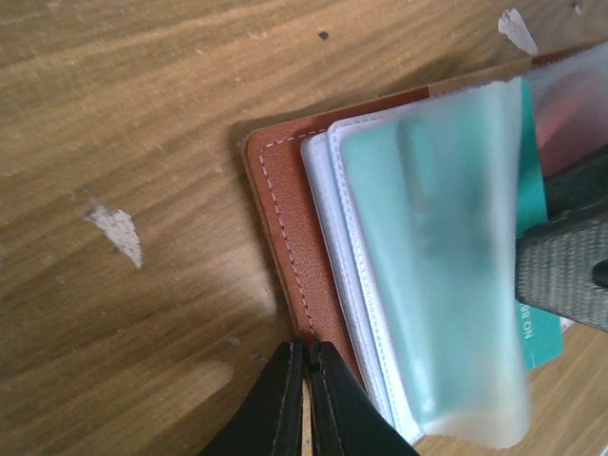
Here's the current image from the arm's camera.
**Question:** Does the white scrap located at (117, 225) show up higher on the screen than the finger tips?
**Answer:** Yes.

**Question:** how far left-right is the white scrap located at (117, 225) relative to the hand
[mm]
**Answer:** 38 mm to the left, roughly.

